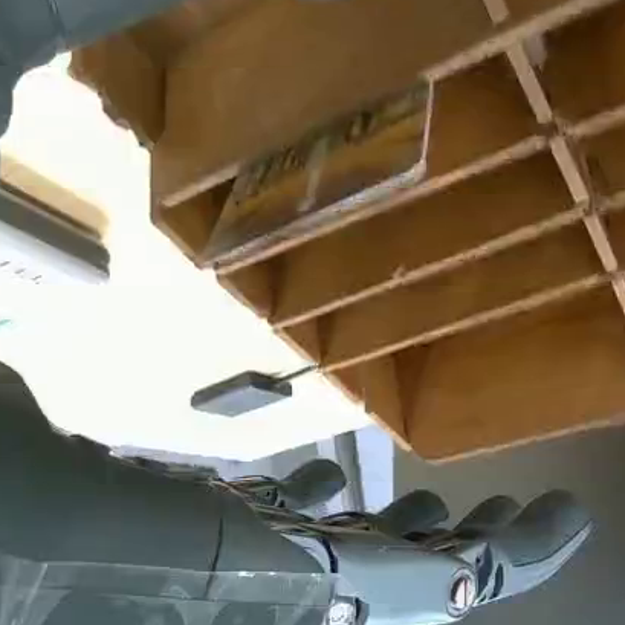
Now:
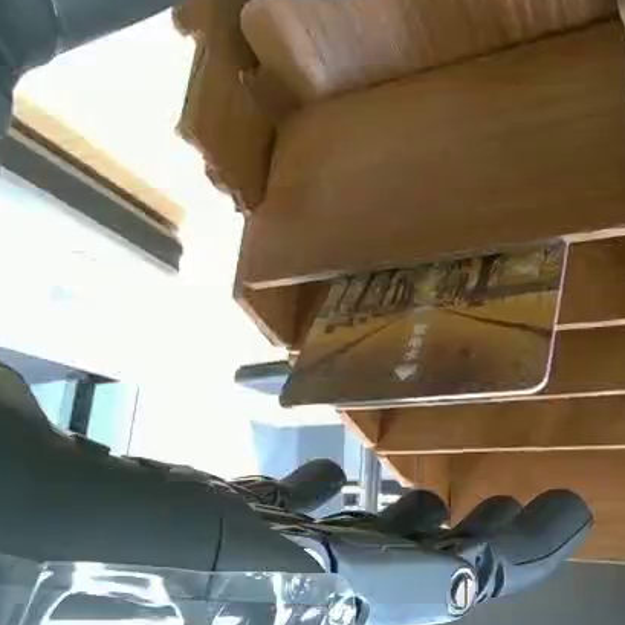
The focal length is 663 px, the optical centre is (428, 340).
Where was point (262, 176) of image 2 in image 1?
[158, 113]
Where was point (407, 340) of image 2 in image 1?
[305, 185]
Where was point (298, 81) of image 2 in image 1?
[176, 20]
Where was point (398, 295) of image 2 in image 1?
[294, 164]
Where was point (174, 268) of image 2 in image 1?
[104, 272]
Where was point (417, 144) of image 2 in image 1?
[290, 42]
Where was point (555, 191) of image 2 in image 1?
[412, 39]
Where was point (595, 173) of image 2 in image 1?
[441, 15]
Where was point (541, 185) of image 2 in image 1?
[400, 39]
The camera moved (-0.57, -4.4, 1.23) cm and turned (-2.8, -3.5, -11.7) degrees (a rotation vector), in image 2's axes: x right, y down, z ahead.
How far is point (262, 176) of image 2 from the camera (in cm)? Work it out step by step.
Match in image 1: (158, 113)
Lens distortion: small
Without the rotation = (158, 113) rotated by (2.8, 3.5, 11.7) degrees = (253, 35)
Disparity in y = 35 - 176 = -141 px
Pixels from centre = 35 - 340 = -305 px
Depth = (focal length · move down - pixels from centre · move ahead) / disparity = (663 · (-4.4) - (-305) · 1.23) / (-141) = (-2917.2 - (-375.15)) / (-141) = -2542.05 / (-141) = 18.0 cm
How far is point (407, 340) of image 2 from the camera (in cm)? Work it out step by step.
Match in image 1: (305, 185)
Lens distortion: small
Without the rotation = (305, 185) rotated by (2.8, 3.5, 11.7) degrees = (382, 134)
Disparity in y = 134 - 340 = -206 px
Pixels from centre = 134 - 340 = -206 px
Depth = (focal length · move down - pixels from centre · move ahead) / disparity = (663 · (-4.4) - (-206) · 1.23) / (-206) = (-2917.2 - (-253.38)) / (-206) = -2663.82 / (-206) = 12.9 cm
